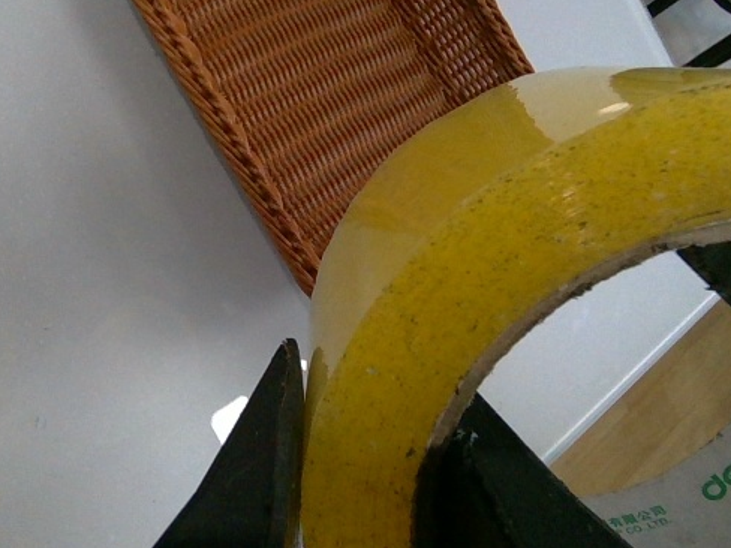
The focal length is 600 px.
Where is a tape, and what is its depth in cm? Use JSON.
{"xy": [565, 177], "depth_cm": 6.5}
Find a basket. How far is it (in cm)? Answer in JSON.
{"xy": [319, 9], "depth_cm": 45.4}
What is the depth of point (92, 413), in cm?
35.0
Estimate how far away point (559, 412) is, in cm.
47.2
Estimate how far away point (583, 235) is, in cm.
6.7
